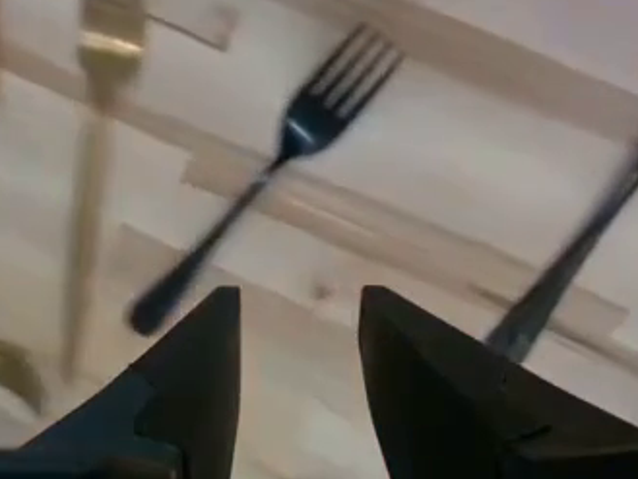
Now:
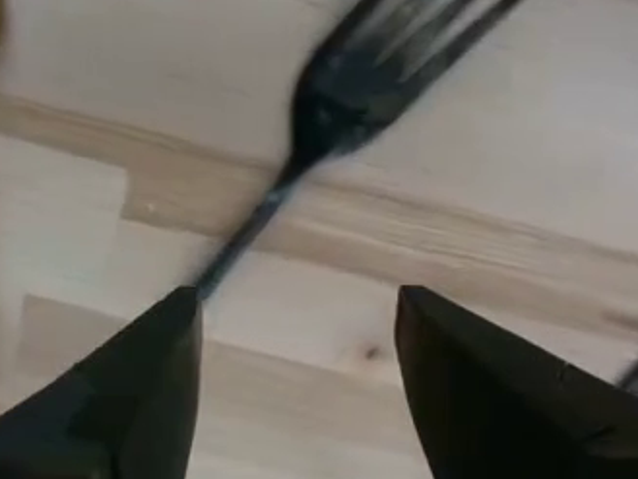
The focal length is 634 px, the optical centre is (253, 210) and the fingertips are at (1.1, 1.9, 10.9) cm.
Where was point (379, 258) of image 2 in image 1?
[326, 226]
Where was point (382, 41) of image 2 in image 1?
[327, 93]
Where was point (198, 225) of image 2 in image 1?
[222, 191]
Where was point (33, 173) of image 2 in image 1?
[139, 149]
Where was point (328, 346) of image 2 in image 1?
[294, 283]
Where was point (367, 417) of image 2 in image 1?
[318, 344]
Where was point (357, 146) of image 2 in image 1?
[314, 152]
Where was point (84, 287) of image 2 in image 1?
[153, 222]
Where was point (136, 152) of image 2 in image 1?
[195, 142]
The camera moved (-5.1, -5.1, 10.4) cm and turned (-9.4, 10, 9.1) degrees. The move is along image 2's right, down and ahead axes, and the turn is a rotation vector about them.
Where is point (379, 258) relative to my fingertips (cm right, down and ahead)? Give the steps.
In image 1: (326, 226)
Lens distortion: small
Corrected for the turn = (326, 226) rotated by (9.4, -10, -9.1) degrees = (209, 119)
Shift in x = 209 − 379 = -170 px
Pixels from centre = 209 − 253 = -44 px
Depth = (focal length × move right − pixels from centre × move ahead) / shift = (634 × (-5.1) − (-44) × 10.4) / (-170) = (-3233.4 − (-457.6)) / (-170) = -2775.8 / (-170) = 16.3 cm
Right of the camera = (x − centre x) × depth / focal length = (379 − 253) × 16.3 / 634 = 3.2 cm
Down from the camera = (y − centre y) × depth / focal length = (258 − 210) × 16.3 / 634 = 1.2 cm
From the fingertips = (right, down, depth) − fingertips = (3.2, 1.2, 16.3) − (1.1, 1.9, 10.9) = (2.1, -0.7, 5.4) cm
Is that point where the fingertips would close? no
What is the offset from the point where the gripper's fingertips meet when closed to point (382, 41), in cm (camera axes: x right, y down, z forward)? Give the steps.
In image 1: (327, 93)
Lens distortion: small
Corrected for the turn = (327, 93) rotated by (9.4, -10, -9.1) degrees = (188, -20)
Shift in x = 188 − 382 = -194 px
Pixels from centre = 188 − 253 = -65 px
Depth = (focal length × move right − pixels from centre × move ahead) / shift = (634 × (-5.1) − (-65) × 10.4) / (-194) = (-3233.4 − (-676)) / (-194) = -2557.4 / (-194) = 13.2 cm
Right of the camera = (x − centre x) × depth / focal length = (382 − 253) × 13.2 / 634 = 2.7 cm
Down from the camera = (y − centre y) × depth / focal length = (41 − 210) × 13.2 / 634 = -3.5 cm
From the fingertips = (right, down, depth) − fingertips = (2.7, -3.5, 13.2) − (1.1, 1.9, 10.9) = (1.6, -5.4, 2.3) cm
Is that point where the fingertips would close? no
